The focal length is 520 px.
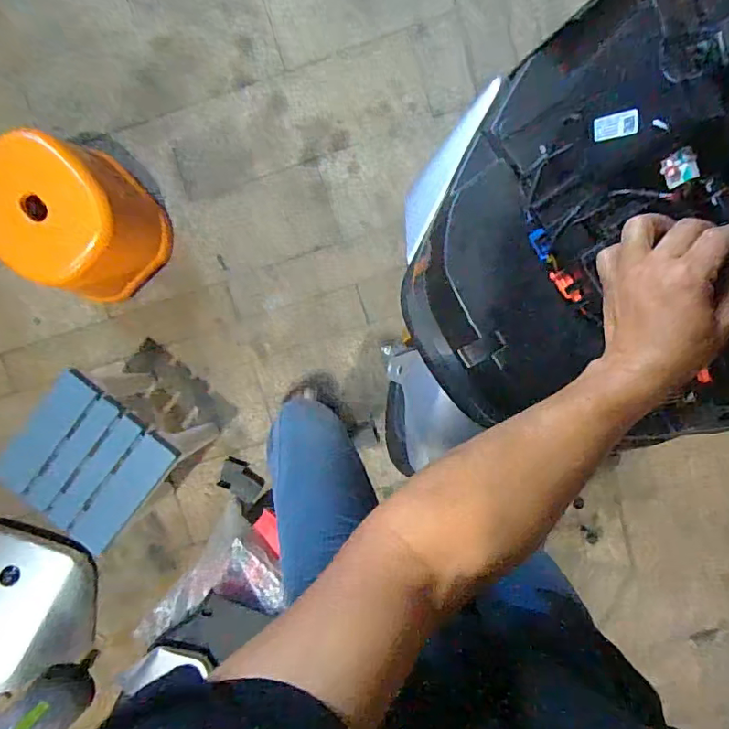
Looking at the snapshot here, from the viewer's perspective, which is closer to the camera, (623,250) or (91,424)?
(623,250)

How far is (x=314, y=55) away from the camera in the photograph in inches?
49.34

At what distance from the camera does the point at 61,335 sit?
1479 mm

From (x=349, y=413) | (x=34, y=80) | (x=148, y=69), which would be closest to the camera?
(x=349, y=413)

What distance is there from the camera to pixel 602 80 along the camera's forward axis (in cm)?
38.8

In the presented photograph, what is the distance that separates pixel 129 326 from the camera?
1380 millimetres

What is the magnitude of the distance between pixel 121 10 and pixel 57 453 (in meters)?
1.078

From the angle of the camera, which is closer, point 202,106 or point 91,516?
point 91,516

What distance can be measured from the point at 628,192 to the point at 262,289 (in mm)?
1010

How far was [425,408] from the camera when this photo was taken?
832 mm

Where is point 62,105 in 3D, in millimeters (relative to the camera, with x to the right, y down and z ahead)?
(-811, -695, 1515)

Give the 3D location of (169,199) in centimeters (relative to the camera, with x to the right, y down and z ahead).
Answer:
(-45.8, -38.6, 129.6)

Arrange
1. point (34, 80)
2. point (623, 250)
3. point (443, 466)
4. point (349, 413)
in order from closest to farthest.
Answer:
point (443, 466)
point (623, 250)
point (349, 413)
point (34, 80)

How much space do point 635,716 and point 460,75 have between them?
1253 millimetres

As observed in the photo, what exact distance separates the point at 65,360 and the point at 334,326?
801 mm

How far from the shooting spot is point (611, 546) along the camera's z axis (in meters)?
1.199

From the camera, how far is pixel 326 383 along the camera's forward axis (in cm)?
123.2

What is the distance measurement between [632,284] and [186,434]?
3.782ft

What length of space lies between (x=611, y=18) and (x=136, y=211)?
114.1 centimetres

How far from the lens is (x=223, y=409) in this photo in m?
1.320

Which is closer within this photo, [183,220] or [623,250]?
[623,250]

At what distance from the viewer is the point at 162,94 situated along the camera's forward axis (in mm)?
1358

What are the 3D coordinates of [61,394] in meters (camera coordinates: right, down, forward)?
(-0.598, 0.063, 1.074)
